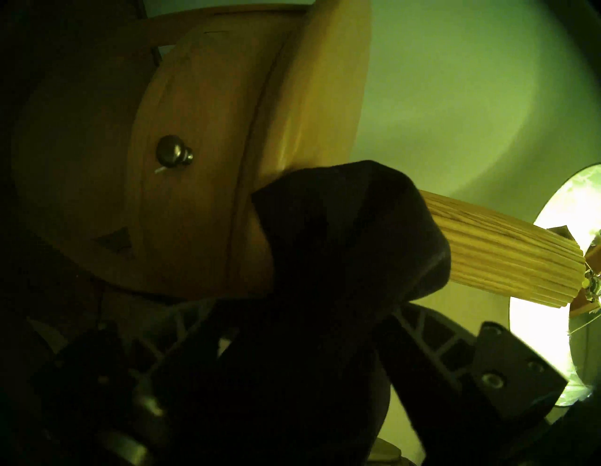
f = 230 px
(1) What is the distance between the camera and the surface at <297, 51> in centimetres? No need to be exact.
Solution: 10 cm
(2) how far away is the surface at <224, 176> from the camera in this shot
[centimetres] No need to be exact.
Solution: 13 cm
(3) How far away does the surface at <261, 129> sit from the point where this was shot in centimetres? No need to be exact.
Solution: 11 cm
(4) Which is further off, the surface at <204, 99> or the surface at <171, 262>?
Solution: the surface at <171, 262>
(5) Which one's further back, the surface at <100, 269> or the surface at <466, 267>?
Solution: the surface at <466, 267>
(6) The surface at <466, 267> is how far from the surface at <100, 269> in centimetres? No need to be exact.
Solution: 47 cm
